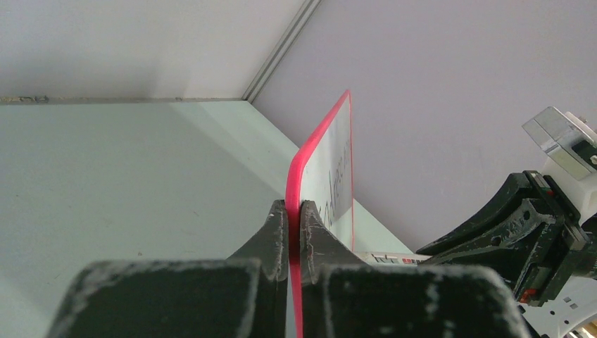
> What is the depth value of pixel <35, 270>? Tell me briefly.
Approximately 25.8 centimetres.
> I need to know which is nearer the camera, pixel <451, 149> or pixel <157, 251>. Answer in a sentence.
That's pixel <157, 251>.
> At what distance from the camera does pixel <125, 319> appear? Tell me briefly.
Roughly 3.1 centimetres.
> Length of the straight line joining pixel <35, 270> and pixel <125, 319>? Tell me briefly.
Looks like 31.7 centimetres.
